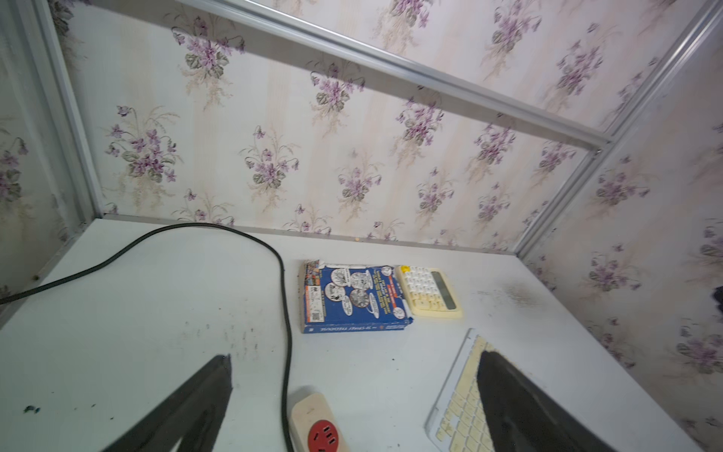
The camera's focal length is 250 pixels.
From the wrist cam's point of view, where is the beige power strip at pixel (316,422) relative to the gripper's aim, horizontally and vertically? Tell me briefly.
You'd go 49 mm left and 251 mm down.
depth of the beige power strip at pixel (316,422)
Tell me briefly.
306 mm from the camera.
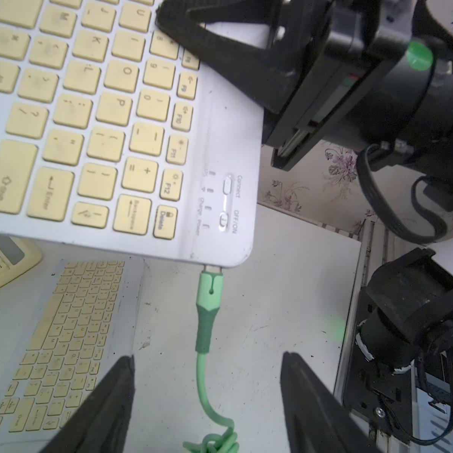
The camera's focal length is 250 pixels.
From the wrist cam's point of view, where is the wireless keyboard at pixel (72,117) relative to the gripper's aim, horizontally and vertically? Tell me briefly.
You'd go 61 mm left and 77 mm up.
depth of the wireless keyboard at pixel (72,117)
Tell me briefly.
111 mm from the camera.
